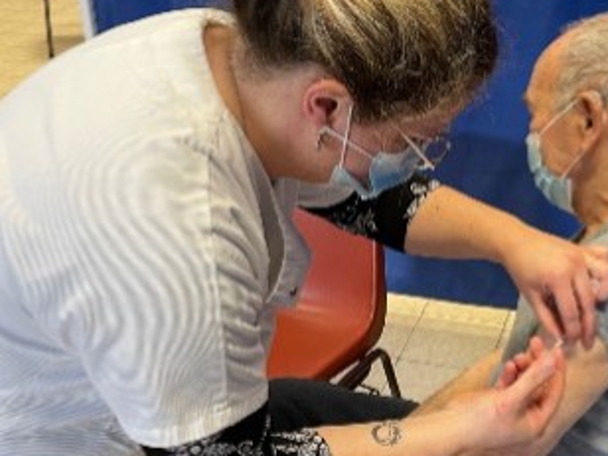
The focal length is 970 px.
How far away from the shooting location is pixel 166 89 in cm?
89

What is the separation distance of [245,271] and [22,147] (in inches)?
8.8

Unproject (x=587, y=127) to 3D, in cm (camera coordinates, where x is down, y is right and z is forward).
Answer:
(-13, 36, 120)

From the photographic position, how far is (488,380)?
137 centimetres

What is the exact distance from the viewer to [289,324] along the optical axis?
201 cm

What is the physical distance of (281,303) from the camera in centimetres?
112

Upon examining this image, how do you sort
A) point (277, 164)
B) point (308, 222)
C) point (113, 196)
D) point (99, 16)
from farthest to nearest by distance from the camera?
1. point (99, 16)
2. point (308, 222)
3. point (277, 164)
4. point (113, 196)

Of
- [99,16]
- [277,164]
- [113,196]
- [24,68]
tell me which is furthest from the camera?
[24,68]

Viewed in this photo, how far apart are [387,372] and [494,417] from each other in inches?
46.2

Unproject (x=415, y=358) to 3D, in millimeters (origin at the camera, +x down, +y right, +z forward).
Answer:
(358, 306, 2652)

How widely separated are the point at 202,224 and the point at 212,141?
8 centimetres

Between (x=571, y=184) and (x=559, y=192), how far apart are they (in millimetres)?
37

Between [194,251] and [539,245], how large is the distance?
0.51 meters

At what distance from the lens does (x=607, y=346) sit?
41.5 inches

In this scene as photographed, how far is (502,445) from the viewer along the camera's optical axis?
96 centimetres

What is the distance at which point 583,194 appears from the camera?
1242 mm

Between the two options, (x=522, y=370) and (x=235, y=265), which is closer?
(x=235, y=265)

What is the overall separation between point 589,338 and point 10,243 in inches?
23.8

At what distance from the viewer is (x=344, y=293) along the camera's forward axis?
6.59 feet

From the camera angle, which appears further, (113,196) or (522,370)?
(522,370)

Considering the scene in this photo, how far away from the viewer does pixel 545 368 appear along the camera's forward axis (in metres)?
0.96

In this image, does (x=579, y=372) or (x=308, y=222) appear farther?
(x=308, y=222)

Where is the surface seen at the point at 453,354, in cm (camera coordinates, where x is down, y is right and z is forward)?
(35, 41, 265)
